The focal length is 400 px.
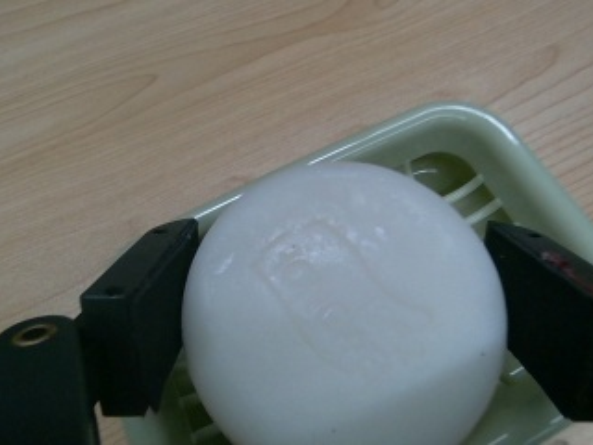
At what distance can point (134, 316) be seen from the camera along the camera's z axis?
6.4cm

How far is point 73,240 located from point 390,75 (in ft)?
0.437

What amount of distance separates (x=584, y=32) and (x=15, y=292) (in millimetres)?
235

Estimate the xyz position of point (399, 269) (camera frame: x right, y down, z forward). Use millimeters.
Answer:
(17, 8, 67)

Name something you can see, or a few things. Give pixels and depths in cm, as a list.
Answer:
- pale green slatted soap dish [466,125]: 11.4 cm

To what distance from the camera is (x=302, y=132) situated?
15.1 cm

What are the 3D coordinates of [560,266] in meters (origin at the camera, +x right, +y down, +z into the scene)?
(0.048, 0.008, 0.072)

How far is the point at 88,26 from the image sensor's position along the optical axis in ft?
0.584

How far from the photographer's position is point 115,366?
2.59 inches

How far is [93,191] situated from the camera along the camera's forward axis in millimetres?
148

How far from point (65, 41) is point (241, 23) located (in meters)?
0.078

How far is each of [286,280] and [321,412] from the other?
0.069ft

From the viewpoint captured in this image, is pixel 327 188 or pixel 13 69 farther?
pixel 13 69

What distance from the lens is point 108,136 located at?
0.156m

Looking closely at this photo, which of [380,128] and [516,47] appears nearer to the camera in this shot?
[380,128]

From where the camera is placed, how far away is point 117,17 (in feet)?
0.587

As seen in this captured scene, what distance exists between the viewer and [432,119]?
0.116m
